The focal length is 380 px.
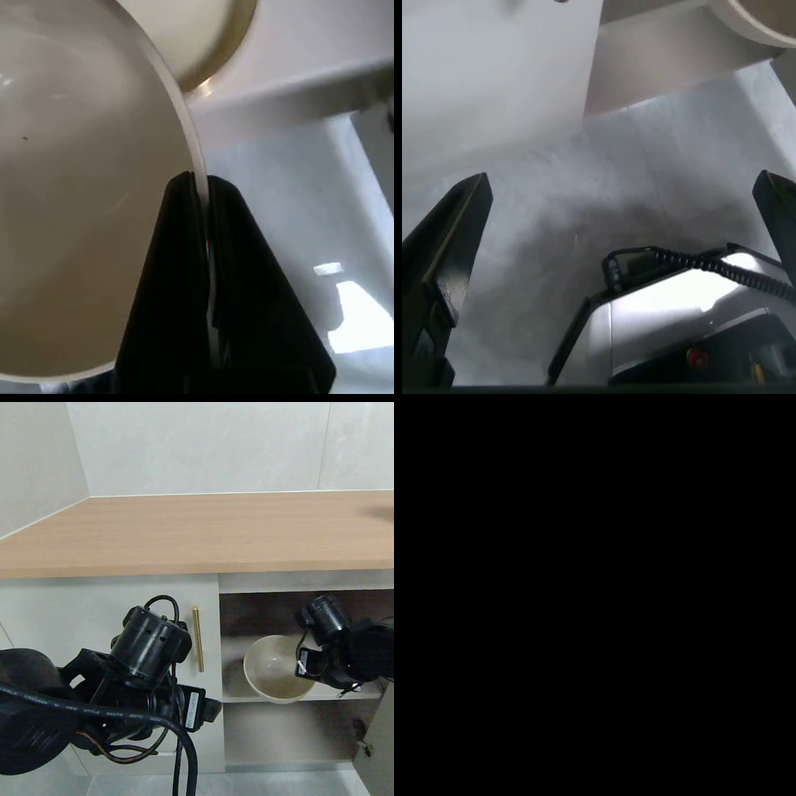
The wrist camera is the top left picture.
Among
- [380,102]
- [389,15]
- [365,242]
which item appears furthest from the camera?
[365,242]

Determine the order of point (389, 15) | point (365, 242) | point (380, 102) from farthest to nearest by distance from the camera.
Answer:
point (365, 242)
point (380, 102)
point (389, 15)

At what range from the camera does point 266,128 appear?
1.811 ft

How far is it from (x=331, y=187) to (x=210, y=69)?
468mm

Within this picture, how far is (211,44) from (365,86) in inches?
11.51

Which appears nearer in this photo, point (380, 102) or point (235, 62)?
point (235, 62)

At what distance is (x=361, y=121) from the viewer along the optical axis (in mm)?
524

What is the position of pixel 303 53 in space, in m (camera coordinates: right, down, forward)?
(0.069, -0.094, 0.251)

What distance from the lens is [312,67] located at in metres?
0.251

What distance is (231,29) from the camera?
25.5 cm

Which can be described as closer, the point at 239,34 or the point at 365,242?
the point at 239,34

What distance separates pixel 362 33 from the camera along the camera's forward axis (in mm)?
246

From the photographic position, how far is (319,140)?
0.661 meters

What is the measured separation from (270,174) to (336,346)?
33.0cm

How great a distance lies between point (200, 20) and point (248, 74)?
0.049m

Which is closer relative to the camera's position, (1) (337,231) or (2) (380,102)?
(2) (380,102)

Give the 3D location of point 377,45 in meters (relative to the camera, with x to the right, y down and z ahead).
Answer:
(0.114, -0.096, 0.246)

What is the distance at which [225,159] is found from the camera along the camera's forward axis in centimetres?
67.6

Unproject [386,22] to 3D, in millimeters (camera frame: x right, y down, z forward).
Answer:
(119, -110, 244)

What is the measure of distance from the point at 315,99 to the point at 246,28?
0.316 meters

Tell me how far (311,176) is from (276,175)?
0.060 meters

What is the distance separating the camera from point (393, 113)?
43.4 cm

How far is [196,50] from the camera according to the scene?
259 mm
